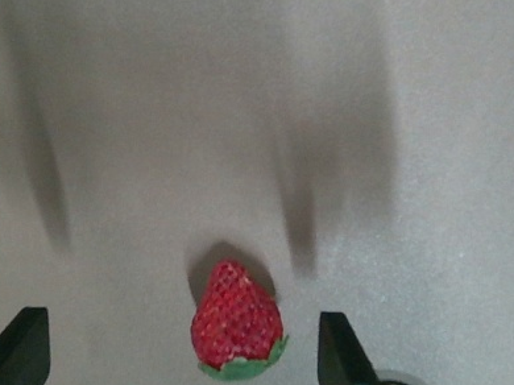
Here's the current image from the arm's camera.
**Question:** Find the gripper displacement, left-right and up-down in the camera view, that aligns it with the strawberry.
**Answer:** 0.017 m right, then 0.009 m up

